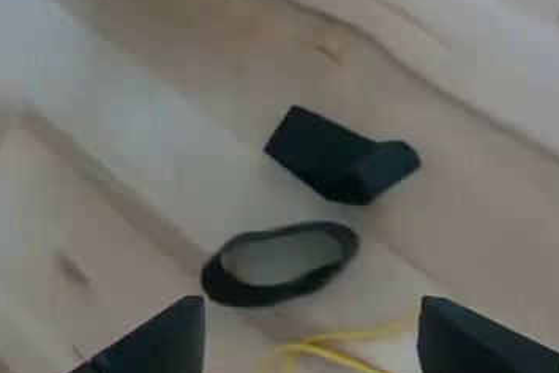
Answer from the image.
**Question:** Side offset from my fingertips to the small black block, in mm? No need to be exact.
**Answer:** Right by 13 millimetres.

**Question:** In the direction the fingers point, how far is the small black block ahead of the jaws?
A. 309 millimetres
B. 78 millimetres
C. 155 millimetres
**Answer:** B.

**Question:** how far is the small black block off the gripper line vertically in the hand cam
A. up by 20 millimetres
B. down by 20 millimetres
**Answer:** A.

